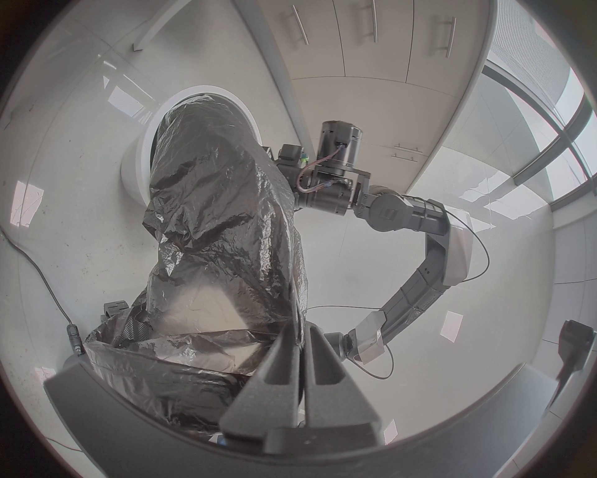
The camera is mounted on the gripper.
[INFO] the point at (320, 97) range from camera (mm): 555
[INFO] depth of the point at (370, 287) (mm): 970
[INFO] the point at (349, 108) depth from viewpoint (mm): 566
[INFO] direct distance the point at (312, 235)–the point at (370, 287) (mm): 530
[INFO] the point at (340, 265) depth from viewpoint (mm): 1055
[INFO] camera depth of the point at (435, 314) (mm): 812
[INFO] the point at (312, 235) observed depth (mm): 1151
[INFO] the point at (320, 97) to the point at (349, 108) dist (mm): 133
